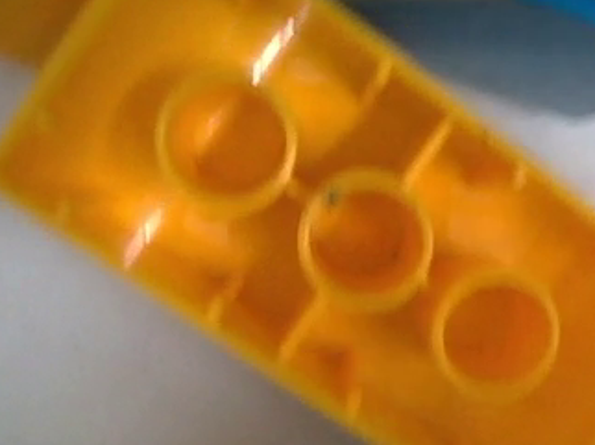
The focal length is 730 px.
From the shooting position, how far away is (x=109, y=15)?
6.8cm

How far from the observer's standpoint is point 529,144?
90 millimetres

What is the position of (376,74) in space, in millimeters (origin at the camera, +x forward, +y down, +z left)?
(70, -14, -8)

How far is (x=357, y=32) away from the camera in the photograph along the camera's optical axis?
0.07m

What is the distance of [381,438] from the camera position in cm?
6.9

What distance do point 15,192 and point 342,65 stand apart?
0.105 feet

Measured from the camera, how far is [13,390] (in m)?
0.09

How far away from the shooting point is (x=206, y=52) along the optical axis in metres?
0.07

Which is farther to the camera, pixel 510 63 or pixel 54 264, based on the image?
pixel 54 264

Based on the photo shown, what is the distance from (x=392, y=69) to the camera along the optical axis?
0.07 metres

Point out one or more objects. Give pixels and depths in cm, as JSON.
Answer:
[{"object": "orange-yellow brick", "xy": [350, 239], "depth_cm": 7.7}]

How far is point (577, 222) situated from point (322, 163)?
0.03 meters

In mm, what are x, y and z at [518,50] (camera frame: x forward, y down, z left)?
(66, -16, -20)

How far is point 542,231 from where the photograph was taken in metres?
0.07

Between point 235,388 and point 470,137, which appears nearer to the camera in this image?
point 470,137
